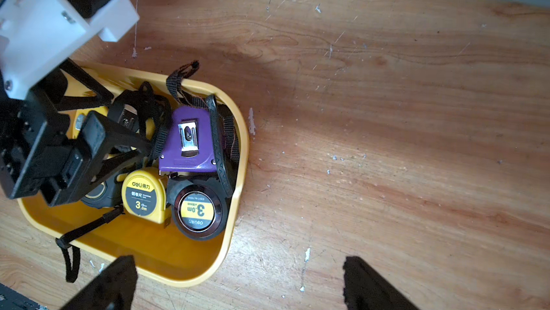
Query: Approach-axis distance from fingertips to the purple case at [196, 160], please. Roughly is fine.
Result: ~4 inches
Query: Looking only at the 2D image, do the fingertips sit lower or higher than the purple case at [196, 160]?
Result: lower
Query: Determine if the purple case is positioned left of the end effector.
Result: yes
